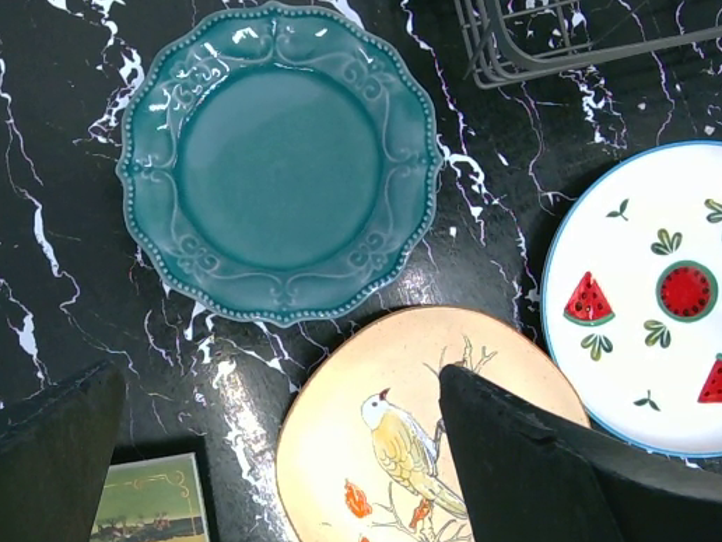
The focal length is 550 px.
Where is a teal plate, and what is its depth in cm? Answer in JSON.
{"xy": [280, 163], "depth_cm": 36.3}
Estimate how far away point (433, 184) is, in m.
0.34
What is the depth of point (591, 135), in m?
0.37
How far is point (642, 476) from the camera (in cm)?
7.4
